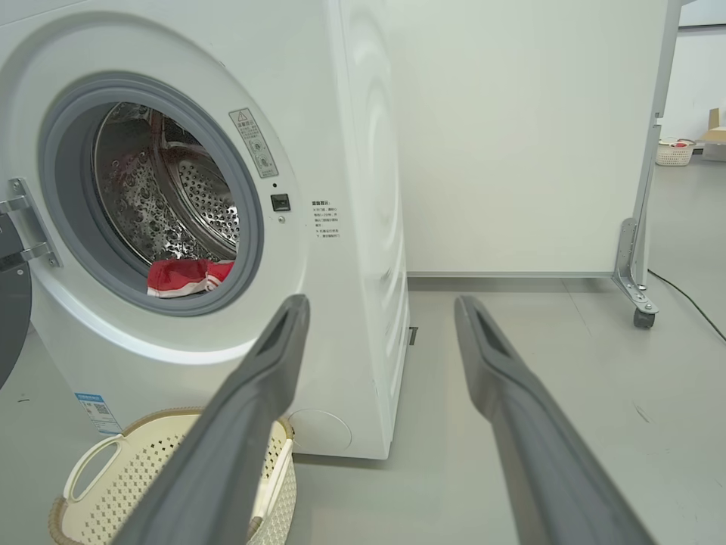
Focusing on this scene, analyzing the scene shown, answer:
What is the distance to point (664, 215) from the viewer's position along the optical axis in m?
1.642

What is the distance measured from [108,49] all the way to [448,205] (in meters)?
0.828

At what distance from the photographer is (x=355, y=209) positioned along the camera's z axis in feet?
1.457

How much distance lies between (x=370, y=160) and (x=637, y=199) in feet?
2.672

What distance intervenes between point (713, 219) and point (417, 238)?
1.406 m

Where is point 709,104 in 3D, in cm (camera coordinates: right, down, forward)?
(263.6, -128.5, 277.0)

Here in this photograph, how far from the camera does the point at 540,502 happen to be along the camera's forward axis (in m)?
0.056

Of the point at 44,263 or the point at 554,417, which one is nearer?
the point at 554,417

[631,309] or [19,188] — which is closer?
[19,188]

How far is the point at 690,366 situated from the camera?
2.521ft

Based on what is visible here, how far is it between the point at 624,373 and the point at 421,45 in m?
0.891

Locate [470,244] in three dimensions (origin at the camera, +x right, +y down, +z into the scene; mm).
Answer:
(313, -83, 1095)

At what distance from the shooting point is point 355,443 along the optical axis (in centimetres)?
61.0

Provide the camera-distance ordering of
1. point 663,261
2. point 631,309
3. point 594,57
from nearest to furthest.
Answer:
point 594,57 → point 631,309 → point 663,261

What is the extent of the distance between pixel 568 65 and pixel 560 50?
0.125 ft

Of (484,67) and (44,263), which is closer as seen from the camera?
(44,263)

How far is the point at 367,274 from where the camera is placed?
50.2cm

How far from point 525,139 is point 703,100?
2.996 m

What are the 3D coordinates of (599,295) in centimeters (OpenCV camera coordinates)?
(70.0, 6.7, 108.4)

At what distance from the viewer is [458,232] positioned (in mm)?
1087

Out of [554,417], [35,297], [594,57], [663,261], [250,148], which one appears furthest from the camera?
[663,261]

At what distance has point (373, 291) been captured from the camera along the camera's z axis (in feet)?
1.743

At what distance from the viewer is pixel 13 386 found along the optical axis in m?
0.956
